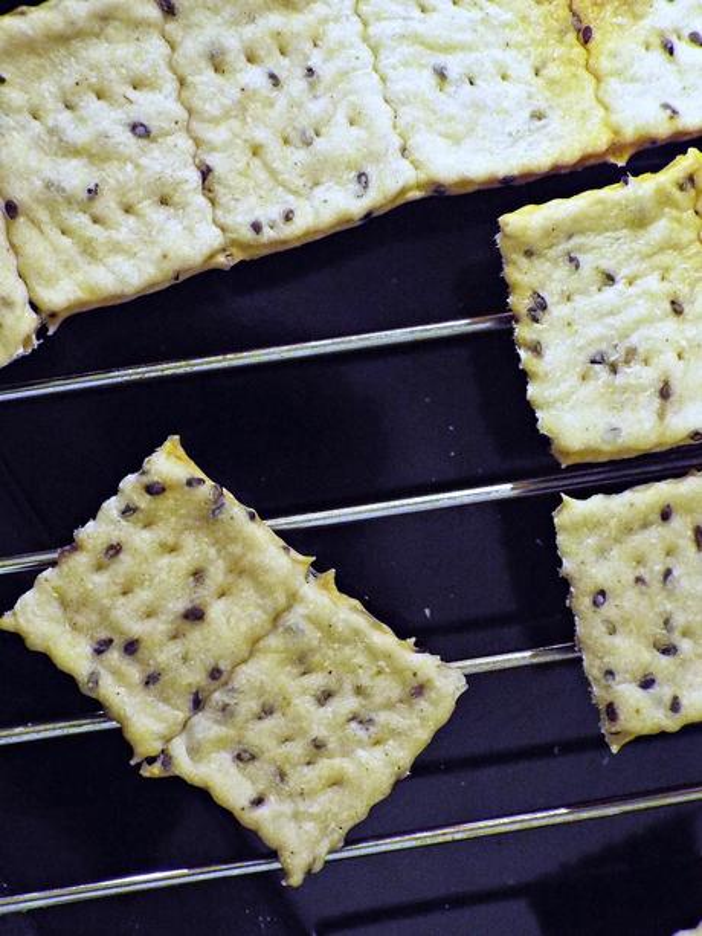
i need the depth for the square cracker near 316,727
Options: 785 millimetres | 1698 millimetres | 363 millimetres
363 millimetres
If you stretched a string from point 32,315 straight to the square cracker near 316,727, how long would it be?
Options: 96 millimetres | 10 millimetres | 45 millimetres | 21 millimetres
96 millimetres
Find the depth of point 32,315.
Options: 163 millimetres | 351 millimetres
351 millimetres
